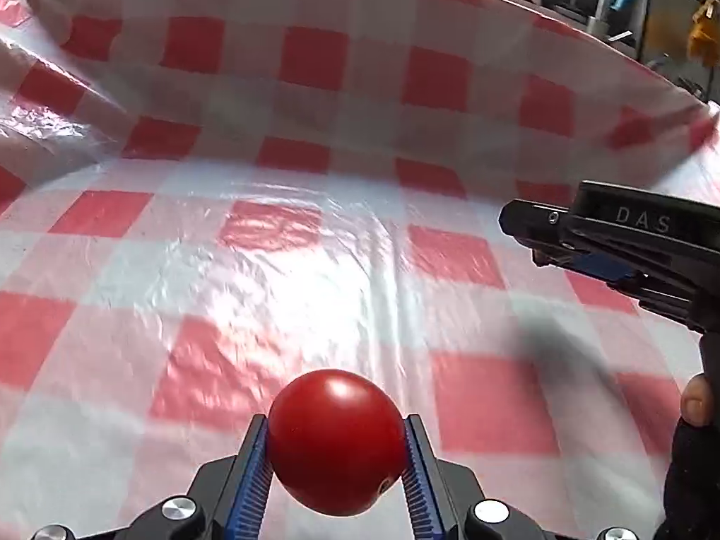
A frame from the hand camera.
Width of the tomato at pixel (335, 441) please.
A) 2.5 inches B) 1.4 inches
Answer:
B) 1.4 inches
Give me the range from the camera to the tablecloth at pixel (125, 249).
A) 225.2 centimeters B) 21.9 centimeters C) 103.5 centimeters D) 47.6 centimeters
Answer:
B) 21.9 centimeters
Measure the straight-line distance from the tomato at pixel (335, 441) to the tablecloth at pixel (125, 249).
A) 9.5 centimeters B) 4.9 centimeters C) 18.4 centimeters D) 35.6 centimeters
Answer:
C) 18.4 centimeters
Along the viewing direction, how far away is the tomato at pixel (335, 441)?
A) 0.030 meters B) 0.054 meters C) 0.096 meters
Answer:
C) 0.096 meters
